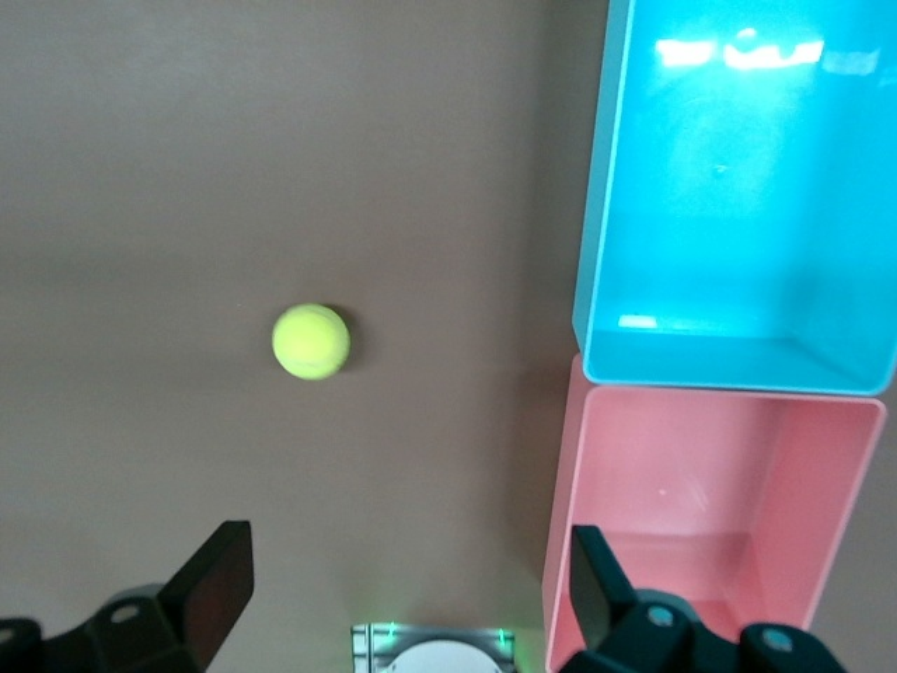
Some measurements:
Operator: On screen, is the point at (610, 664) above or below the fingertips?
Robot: below
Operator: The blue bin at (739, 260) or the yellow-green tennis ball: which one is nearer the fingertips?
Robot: yellow-green tennis ball
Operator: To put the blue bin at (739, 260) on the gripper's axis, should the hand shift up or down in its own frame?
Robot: up
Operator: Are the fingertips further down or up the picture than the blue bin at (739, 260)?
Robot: down
